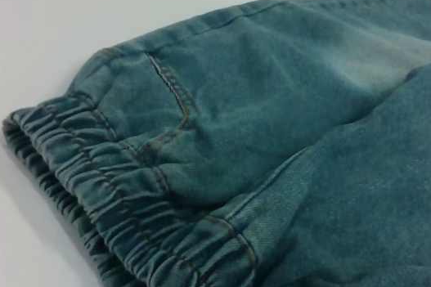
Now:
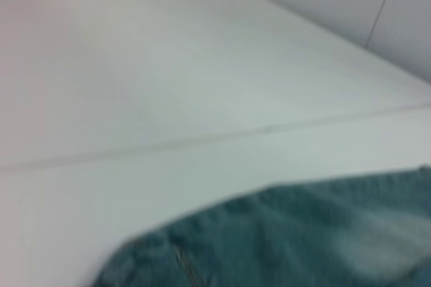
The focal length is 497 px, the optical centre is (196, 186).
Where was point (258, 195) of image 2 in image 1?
[239, 8]
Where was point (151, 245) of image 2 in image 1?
[126, 55]
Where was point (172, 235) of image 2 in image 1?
[148, 46]
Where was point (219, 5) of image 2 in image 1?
out of view
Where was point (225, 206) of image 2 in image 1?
[204, 18]
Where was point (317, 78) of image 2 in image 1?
out of view
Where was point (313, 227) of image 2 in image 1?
[302, 42]
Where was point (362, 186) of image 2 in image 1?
[352, 3]
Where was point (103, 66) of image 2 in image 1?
out of view
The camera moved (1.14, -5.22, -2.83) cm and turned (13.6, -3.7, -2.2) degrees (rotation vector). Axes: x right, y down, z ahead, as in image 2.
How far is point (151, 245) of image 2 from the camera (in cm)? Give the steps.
Match in image 1: (126, 55)
Lens distortion: small
Corrected for the turn = (126, 55) rotated by (-13.6, 3.7, 2.2) degrees = (163, 174)
Shift in y = 174 - 245 = -71 px
Pixels from centre = 174 - 186 = -12 px
Depth = (focal length * move down - pixels from centre * move ahead) / shift = (497 * (-5.22) - (-12) * (-2.83)) / (-71) = (-2594.34 - 33.96) / (-71) = -2628.3 / (-71) = 37.0 cm
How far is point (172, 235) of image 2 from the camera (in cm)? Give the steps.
Match in image 1: (148, 46)
Lens distortion: small
Corrected for the turn = (148, 46) rotated by (-13.6, 3.7, 2.2) degrees = (185, 167)
Shift in y = 167 - 235 = -68 px
Pixels from centre = 167 - 186 = -19 px
Depth = (focal length * move down - pixels from centre * move ahead) / shift = (497 * (-5.22) - (-19) * (-2.83)) / (-68) = (-2594.34 - 53.77) / (-68) = -2648.11 / (-68) = 38.9 cm
